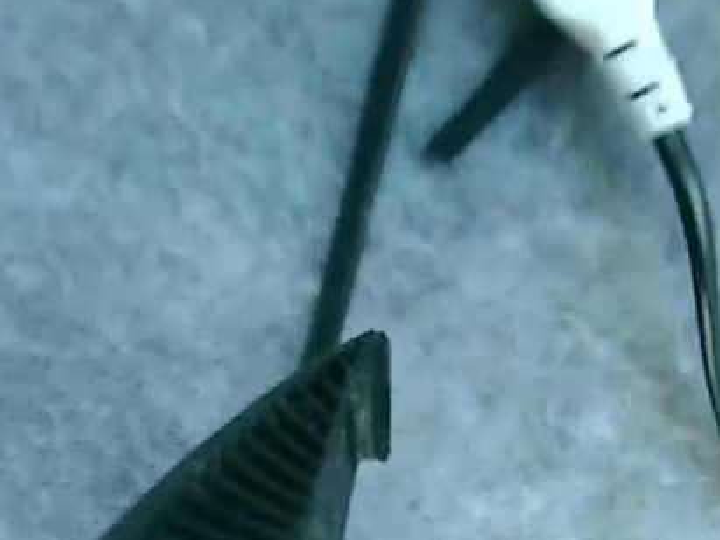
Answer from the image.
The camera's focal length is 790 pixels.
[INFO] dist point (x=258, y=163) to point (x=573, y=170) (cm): 5
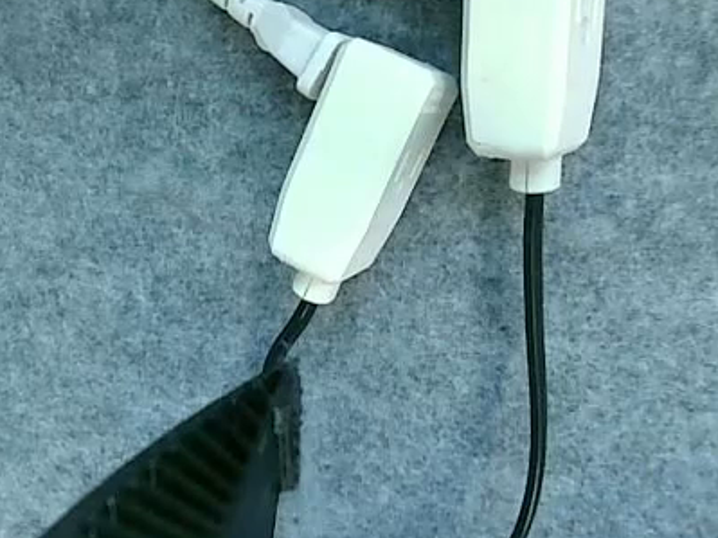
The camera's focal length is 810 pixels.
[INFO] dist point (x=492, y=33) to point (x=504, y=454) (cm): 11
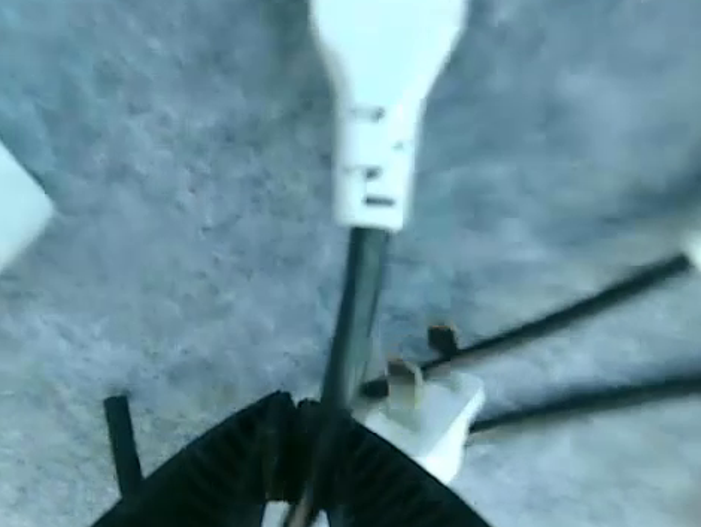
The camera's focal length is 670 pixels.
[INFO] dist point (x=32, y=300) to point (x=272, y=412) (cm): 5
